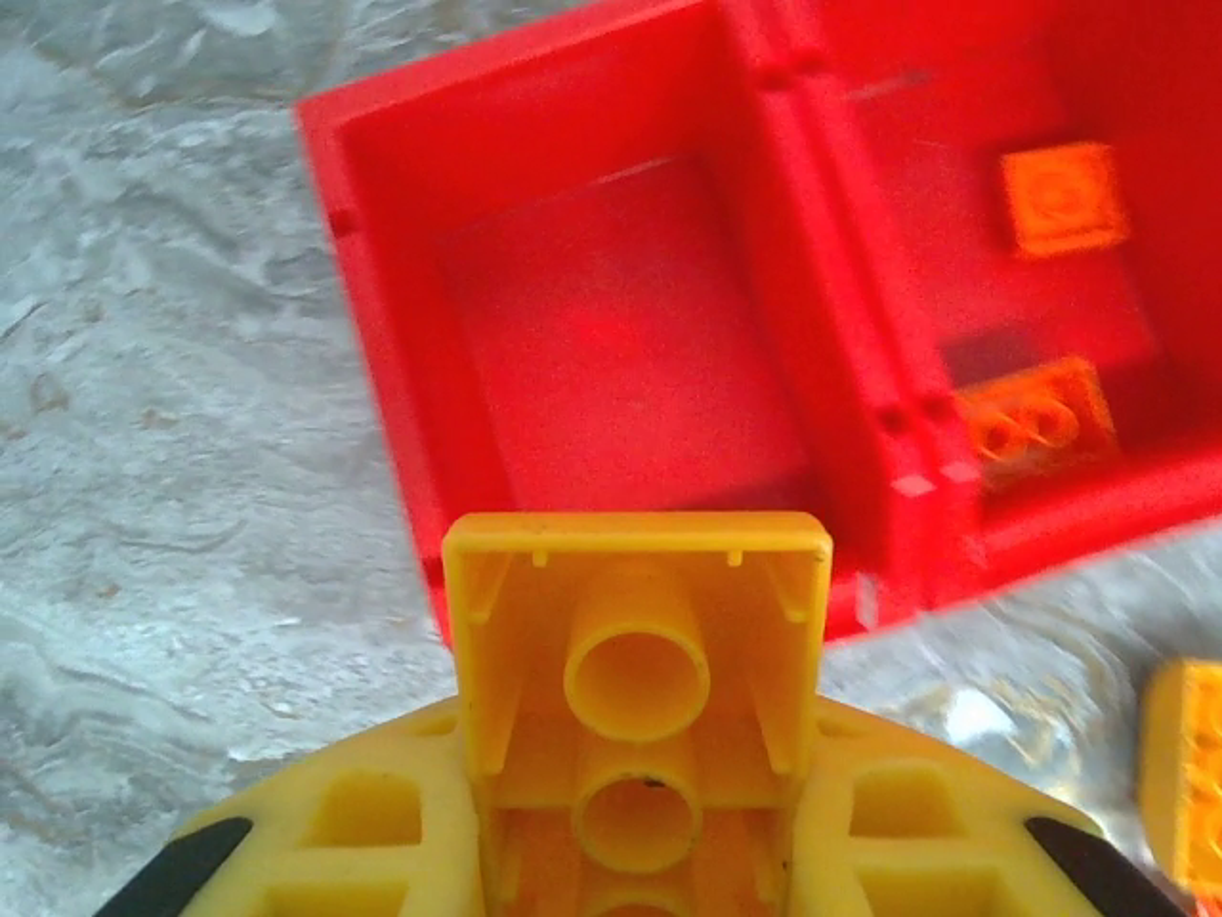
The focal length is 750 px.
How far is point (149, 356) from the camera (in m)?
0.268
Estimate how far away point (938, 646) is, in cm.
24.5
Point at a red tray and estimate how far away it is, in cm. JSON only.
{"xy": [676, 253], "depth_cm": 25.5}
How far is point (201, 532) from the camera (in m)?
0.262
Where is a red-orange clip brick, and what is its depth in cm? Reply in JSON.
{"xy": [1062, 190], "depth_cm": 24.1}
